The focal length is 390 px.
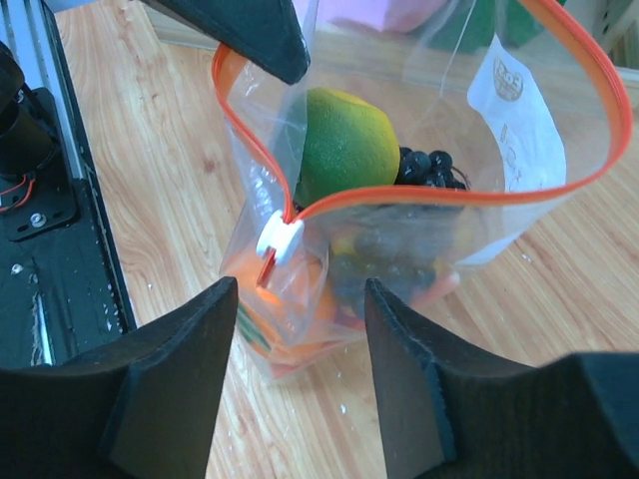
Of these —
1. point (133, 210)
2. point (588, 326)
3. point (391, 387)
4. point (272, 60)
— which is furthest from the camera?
point (133, 210)

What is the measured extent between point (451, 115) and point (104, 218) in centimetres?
38.9

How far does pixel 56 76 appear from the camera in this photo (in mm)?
476

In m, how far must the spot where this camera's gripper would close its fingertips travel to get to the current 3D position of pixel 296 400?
0.201

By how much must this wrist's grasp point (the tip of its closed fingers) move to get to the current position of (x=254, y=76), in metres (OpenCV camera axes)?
(-0.019, -0.086, 0.011)

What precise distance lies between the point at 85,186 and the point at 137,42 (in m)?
0.221

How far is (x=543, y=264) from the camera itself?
35.6 centimetres

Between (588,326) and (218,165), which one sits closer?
(588,326)

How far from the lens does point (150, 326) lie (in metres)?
0.095

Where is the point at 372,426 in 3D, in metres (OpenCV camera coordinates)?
(0.044, 0.150, 0.305)

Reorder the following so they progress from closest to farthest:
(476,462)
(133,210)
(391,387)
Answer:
(476,462) < (391,387) < (133,210)

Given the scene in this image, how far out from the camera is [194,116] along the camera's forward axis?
44.6cm

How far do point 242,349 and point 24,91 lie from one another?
1.217 ft

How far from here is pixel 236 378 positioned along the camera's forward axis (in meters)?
0.324

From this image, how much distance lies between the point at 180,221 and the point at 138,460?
0.340m

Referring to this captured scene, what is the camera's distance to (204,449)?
0.105 meters

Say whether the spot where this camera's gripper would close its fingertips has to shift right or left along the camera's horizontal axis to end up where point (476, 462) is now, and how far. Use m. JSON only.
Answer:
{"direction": "right", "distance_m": 0.029}

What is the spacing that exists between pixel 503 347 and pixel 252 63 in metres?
0.300

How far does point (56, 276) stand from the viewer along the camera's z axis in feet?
1.196

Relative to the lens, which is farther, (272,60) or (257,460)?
(257,460)

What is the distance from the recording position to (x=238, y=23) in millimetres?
146

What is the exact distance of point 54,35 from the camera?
20.54 inches

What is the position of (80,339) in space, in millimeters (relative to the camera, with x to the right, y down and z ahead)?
(-209, 91, 341)

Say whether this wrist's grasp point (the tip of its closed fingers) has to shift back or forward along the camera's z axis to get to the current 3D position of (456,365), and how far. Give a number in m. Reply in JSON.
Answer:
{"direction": "back", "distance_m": 0.080}

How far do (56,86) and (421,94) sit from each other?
44.1 centimetres

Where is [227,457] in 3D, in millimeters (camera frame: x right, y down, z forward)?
(-70, 172, 299)

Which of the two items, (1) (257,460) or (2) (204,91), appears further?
(2) (204,91)
